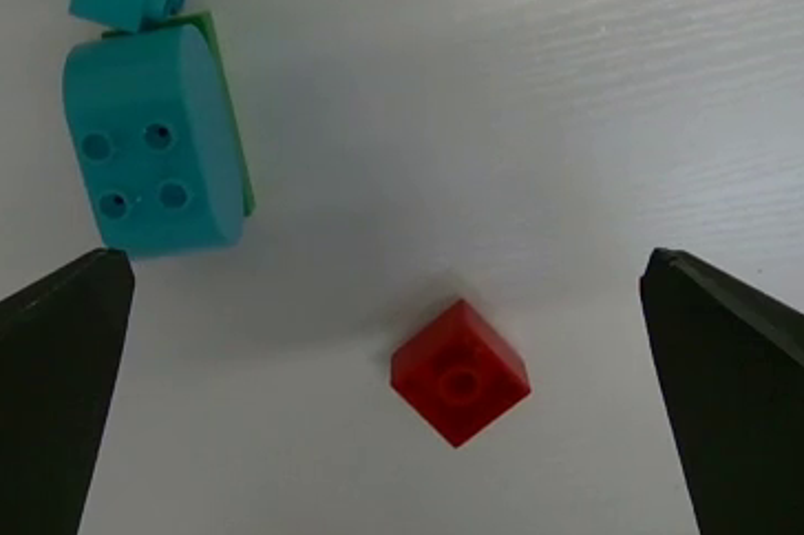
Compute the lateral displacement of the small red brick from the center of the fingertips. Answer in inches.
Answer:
Right: 0.8 inches.
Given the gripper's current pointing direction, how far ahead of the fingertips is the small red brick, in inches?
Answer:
Approximately 1.6 inches.
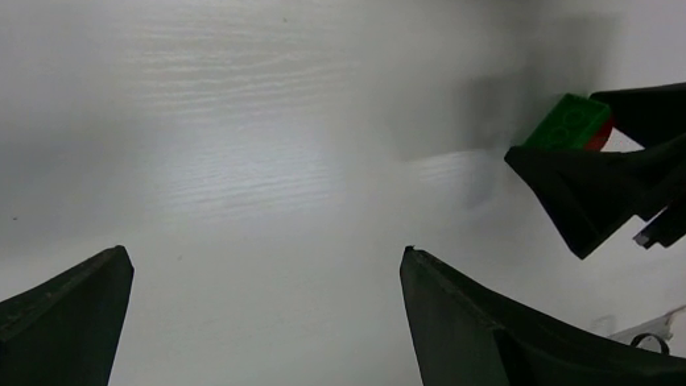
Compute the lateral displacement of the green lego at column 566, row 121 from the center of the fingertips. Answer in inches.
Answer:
Right: 7.8 inches.
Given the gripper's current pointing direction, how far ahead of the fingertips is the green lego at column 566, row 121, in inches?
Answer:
Approximately 7.1 inches.
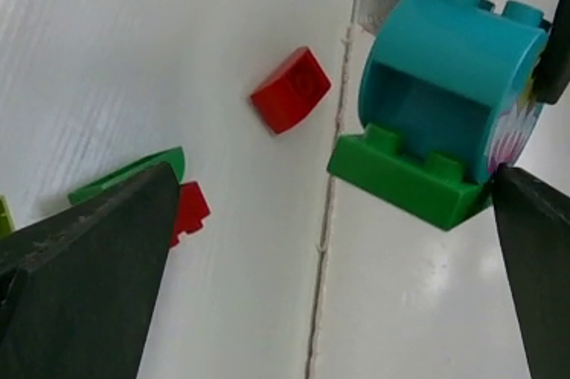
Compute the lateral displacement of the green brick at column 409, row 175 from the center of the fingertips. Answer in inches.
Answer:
Right: 0.7 inches.
